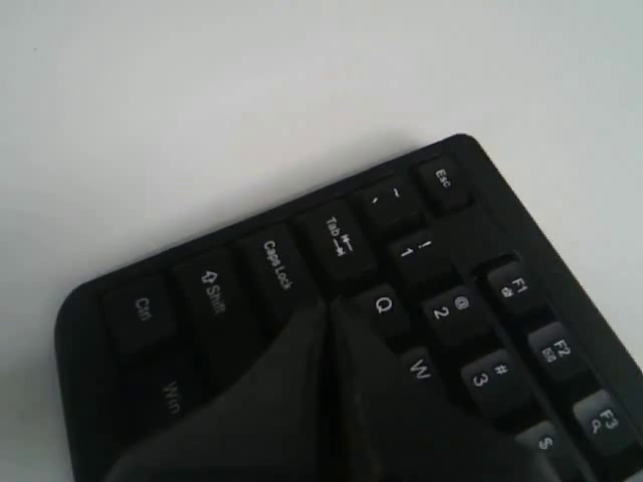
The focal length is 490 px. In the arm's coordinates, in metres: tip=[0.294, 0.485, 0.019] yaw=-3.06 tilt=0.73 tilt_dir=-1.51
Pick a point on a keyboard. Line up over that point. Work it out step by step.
Keyboard: at (425, 238)
Spot straight below the gripper: (322, 369)
Offset right in the image ≈ 0.029 m
Offset up in the image ≈ 0.036 m
Image right, in the arm's axes = (cos(yaw), sin(yaw)) = (cos(-3.06), sin(-3.06)) = (-0.997, -0.082)
Image up, in the arm's axes = (-sin(yaw), cos(yaw)) = (0.082, -0.997)
Move = offset right × image right + offset up × image up = 0.029 × (-0.997, -0.082) + 0.036 × (0.082, -0.997) = (-0.026, -0.038) m
Target = tip + move = (0.294, 0.485) + (-0.026, -0.038) = (0.268, 0.447) m
Length of the move = √((-0.026)² + (-0.038)²) = 0.046 m
Lined up to begin with (within 0.02 m)? 0.046 ≥ 0.02, so no
